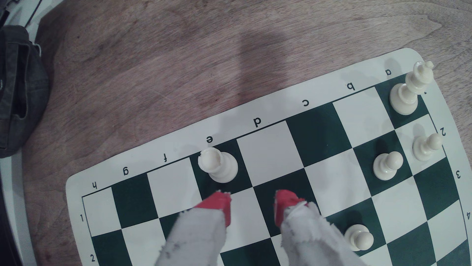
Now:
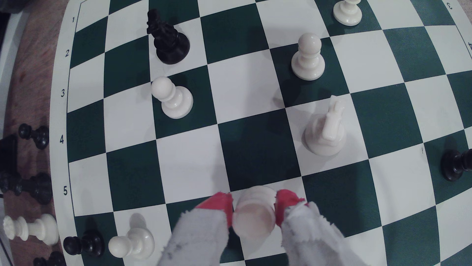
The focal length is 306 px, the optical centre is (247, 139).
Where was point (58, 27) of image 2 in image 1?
[67, 217]
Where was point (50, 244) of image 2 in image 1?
out of view
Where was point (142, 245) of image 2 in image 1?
out of view
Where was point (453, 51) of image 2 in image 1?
[448, 234]
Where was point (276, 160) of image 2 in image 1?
out of view
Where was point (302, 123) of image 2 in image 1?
out of view
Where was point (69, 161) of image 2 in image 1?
out of view
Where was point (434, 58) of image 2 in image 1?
[428, 252]
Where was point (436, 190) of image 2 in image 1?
out of view
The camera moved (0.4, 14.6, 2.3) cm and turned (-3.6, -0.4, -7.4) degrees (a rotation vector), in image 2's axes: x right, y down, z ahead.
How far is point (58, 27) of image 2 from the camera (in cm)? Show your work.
Match in image 1: (67, 217)
Lens distortion: too large to triangulate
Depth by eye ≈ 21.5 cm
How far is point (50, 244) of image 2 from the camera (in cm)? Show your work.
Match in image 1: out of view, so can't triangulate
Depth by eye ≈ 16.6 cm
